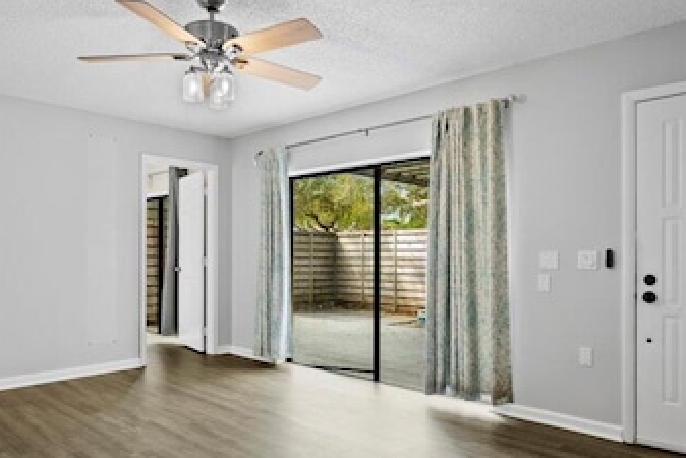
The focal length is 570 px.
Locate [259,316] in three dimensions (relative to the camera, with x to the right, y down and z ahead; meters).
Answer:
(-0.94, 0.99, 6.29)

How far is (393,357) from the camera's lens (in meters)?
6.29

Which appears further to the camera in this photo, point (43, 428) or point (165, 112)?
point (165, 112)

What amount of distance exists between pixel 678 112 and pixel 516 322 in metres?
1.78

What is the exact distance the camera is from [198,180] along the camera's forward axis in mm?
7053

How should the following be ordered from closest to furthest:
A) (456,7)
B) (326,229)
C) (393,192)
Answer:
(456,7) → (393,192) → (326,229)

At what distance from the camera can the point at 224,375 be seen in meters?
5.56

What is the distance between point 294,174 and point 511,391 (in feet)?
10.6

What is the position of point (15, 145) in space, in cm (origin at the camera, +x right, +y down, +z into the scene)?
(-300, -75, 516)

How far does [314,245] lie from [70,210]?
3.74 m

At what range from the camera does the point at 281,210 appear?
20.3ft

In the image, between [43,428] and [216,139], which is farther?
[216,139]

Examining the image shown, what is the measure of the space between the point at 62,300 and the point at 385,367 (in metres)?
3.29

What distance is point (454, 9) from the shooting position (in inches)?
135

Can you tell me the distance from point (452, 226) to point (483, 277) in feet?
1.60

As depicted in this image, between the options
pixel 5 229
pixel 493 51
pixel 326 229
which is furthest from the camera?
pixel 326 229

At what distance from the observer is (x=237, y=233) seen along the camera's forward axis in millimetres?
6841

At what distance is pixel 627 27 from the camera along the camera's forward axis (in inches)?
146

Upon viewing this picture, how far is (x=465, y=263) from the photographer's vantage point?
180 inches

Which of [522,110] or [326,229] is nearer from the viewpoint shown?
[522,110]

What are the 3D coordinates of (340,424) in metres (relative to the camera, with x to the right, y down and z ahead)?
(-0.02, 1.41, 4.02)

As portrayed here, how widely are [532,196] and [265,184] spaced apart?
3068 mm

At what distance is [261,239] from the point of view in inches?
248
